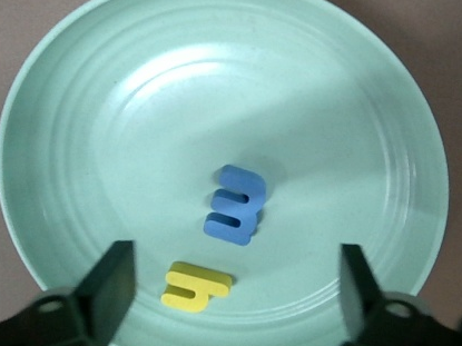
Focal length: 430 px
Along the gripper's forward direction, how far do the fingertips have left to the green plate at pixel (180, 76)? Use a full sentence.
Along where the gripper points, the separation between its tips and the green plate at pixel (180, 76) is 4.0 centimeters.
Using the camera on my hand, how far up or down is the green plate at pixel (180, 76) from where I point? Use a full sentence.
The up/down move of the end effector in its own frame that lines it up with the green plate at pixel (180, 76) is 7.4 centimeters up.
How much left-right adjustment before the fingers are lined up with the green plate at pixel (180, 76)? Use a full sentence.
Measured left/right from the fingertips, the green plate at pixel (180, 76) sits 2.8 centimeters left.
